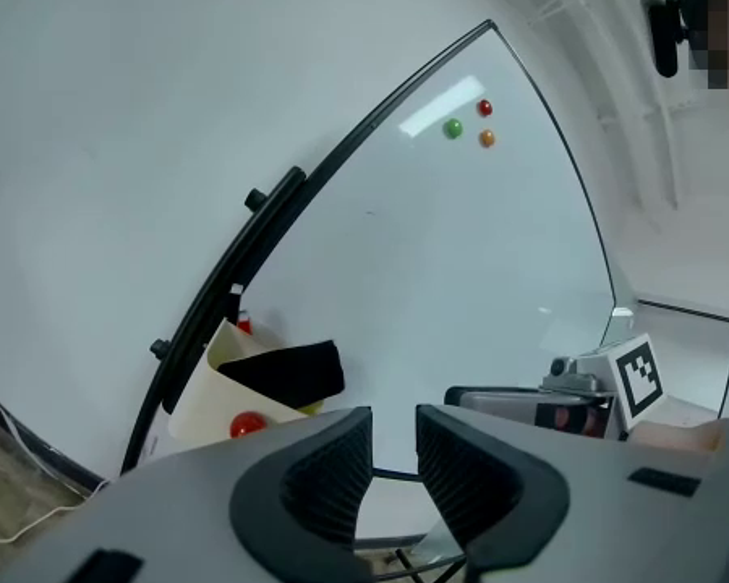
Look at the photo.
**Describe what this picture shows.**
A gripper with two dark fingers faces a whiteboard with a few round coloured magnets, a cream holder with a black item in it, and a device with a black-and-white square marker.

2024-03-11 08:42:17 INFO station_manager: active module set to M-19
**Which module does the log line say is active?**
M-19

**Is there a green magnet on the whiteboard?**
Yes, there is a round green one near the top of the board.

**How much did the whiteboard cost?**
The photo can't tell us what the whiteboard cost.

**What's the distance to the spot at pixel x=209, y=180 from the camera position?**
Approximately 23.6 cm

